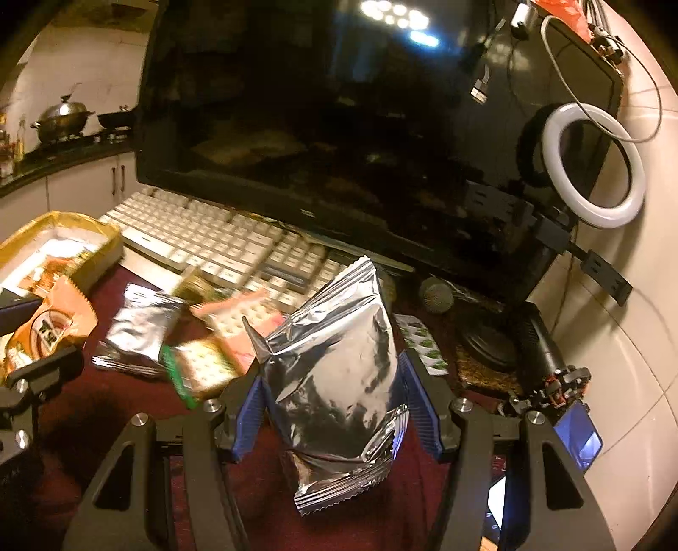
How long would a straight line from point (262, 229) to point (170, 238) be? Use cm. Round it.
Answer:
13 cm
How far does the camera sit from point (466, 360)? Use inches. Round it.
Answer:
11 in
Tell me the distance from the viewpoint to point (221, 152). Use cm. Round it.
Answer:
31 cm
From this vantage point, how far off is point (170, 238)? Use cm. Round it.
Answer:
28 cm
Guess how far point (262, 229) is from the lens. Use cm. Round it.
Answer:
33 cm
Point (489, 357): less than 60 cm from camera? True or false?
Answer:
true
